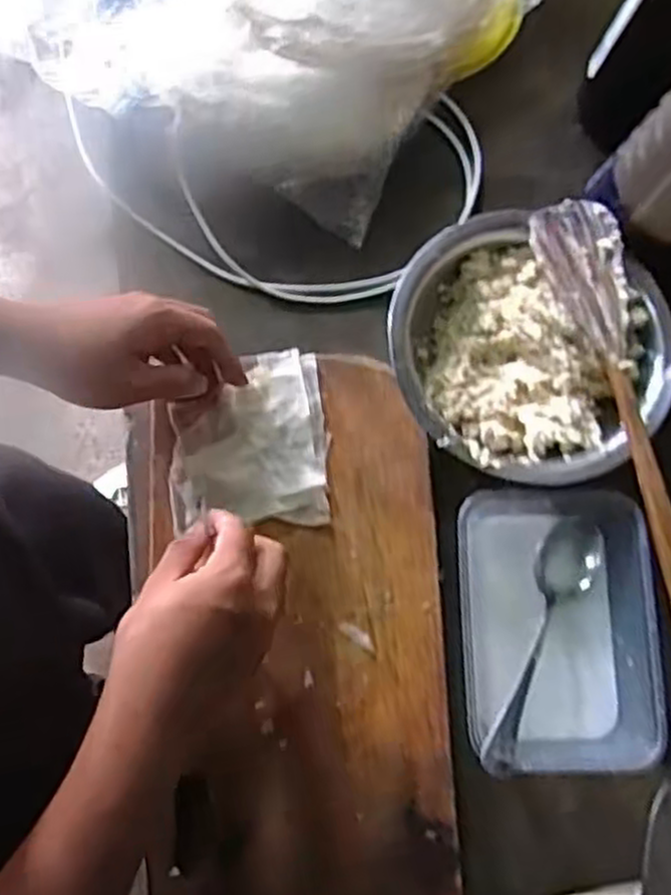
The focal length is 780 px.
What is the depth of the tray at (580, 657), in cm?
51.5
